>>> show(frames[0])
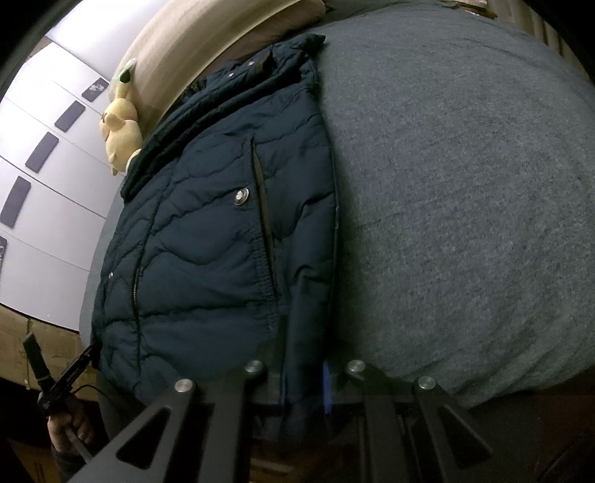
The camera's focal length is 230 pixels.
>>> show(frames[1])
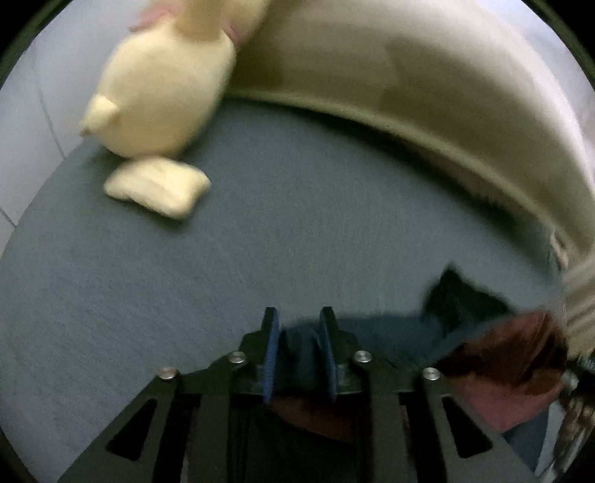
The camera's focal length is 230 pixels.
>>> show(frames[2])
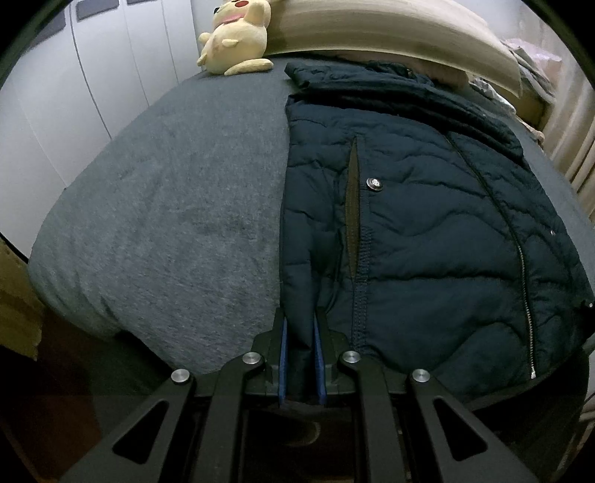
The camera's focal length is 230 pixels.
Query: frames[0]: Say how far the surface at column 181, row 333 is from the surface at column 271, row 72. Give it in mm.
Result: 332 millimeters
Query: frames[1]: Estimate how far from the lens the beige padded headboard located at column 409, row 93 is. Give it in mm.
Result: 223 millimeters
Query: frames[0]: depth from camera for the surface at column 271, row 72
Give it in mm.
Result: 233 millimeters
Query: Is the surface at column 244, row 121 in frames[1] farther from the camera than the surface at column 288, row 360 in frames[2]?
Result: Yes
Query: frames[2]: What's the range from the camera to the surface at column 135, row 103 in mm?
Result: 897 millimeters
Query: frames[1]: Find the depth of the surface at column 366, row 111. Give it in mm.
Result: 270 millimeters
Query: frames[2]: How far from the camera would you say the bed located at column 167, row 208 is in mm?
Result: 182 millimeters
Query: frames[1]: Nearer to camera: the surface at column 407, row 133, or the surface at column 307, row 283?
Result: The surface at column 307, row 283
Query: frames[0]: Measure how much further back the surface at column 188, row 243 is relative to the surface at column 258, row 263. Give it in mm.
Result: 31 millimeters
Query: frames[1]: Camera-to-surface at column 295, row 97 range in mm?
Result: 284 millimeters
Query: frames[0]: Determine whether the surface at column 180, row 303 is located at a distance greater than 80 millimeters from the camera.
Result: Yes
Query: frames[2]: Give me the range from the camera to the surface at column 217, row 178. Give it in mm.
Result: 197 millimeters
